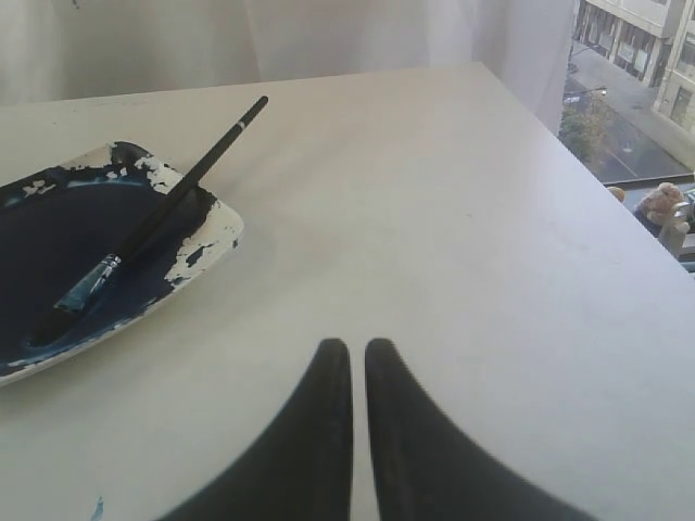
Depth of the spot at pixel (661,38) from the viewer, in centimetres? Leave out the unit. 240
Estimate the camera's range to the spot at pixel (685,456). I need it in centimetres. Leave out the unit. 26
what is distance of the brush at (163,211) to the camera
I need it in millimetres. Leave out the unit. 417
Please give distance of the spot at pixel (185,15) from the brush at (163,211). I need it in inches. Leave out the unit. 17
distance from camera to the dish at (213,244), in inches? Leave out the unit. 15
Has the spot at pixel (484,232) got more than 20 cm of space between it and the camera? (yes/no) Yes
